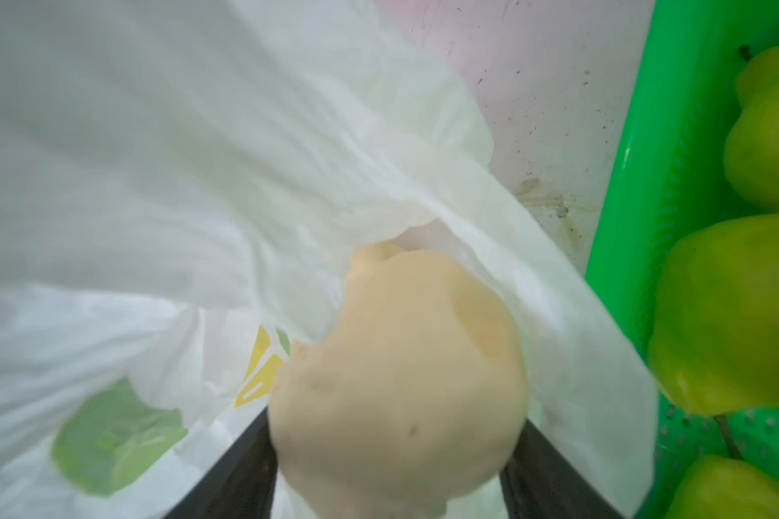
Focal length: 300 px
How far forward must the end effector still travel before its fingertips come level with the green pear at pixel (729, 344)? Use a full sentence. The green pear at pixel (729, 344) lies ahead of the gripper tips, along the gripper axis, by 26 millimeters.
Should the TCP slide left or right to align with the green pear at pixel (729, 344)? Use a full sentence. Compared with the jaws, the green pear at pixel (729, 344) is off to the right.
